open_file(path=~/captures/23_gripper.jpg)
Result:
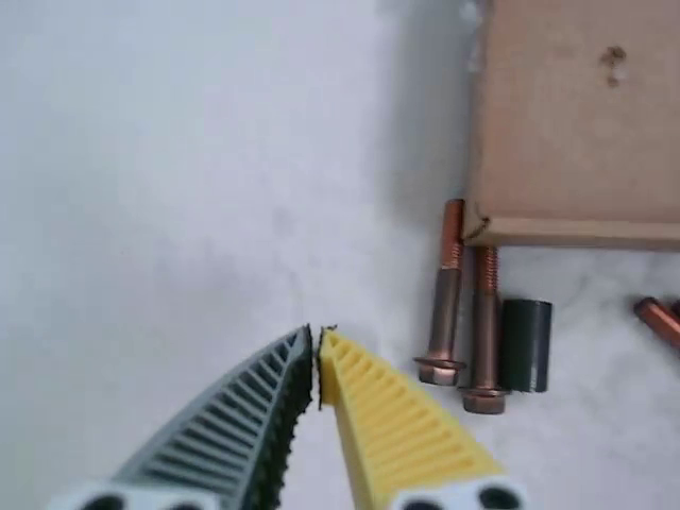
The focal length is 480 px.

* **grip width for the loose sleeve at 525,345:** 1.8cm
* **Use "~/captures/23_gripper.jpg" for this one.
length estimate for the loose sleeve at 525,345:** 3.4cm
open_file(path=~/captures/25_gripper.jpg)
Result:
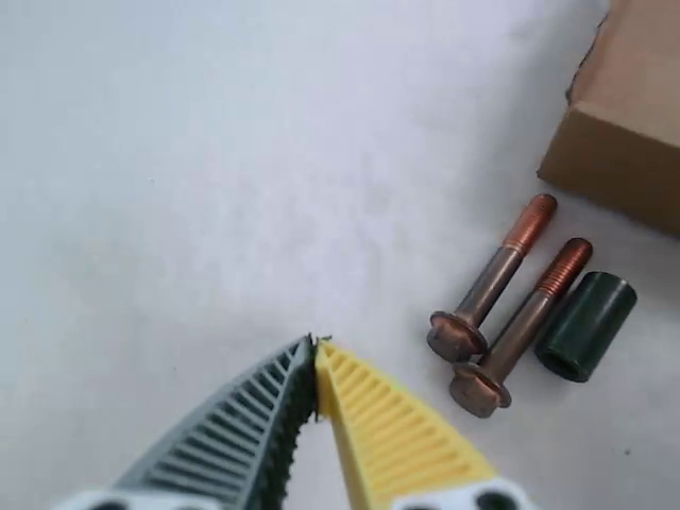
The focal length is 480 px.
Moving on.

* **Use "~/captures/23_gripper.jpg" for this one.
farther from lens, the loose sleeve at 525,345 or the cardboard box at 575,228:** the loose sleeve
